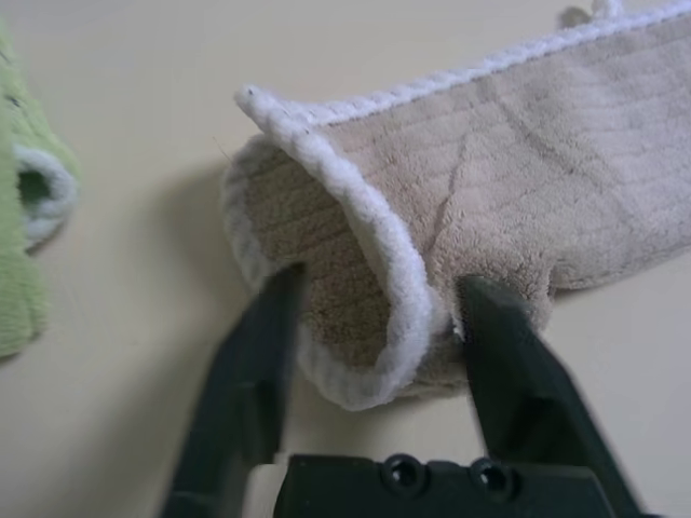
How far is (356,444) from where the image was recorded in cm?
13.6

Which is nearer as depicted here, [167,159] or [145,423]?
[145,423]

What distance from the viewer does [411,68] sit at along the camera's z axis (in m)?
0.20

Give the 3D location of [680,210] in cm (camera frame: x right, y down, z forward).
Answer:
(12.9, -1.9, 16.2)

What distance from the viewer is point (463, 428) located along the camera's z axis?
5.49 inches

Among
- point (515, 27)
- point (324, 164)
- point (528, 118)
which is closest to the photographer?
point (324, 164)

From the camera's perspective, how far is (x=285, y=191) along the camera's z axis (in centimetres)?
15.7

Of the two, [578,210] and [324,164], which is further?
[578,210]

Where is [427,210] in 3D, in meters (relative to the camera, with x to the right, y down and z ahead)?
(0.029, -0.018, 0.152)

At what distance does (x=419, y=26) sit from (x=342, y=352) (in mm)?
173

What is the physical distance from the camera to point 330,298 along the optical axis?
14.0cm

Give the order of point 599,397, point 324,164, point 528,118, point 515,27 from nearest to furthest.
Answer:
point 324,164 → point 599,397 → point 528,118 → point 515,27

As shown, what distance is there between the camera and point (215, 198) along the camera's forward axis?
0.545 feet

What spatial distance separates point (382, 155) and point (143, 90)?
0.362 feet

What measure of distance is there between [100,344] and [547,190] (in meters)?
0.17

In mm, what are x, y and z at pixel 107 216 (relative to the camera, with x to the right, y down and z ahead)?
(-89, -17, 159)

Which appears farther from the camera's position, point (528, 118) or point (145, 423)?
point (528, 118)

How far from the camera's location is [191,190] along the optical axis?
167 millimetres

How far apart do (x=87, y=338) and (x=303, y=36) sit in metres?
0.16

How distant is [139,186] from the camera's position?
0.17 m

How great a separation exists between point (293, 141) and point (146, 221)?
0.08m

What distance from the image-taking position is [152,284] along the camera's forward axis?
15.1 centimetres

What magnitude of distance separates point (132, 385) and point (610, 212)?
0.589 feet
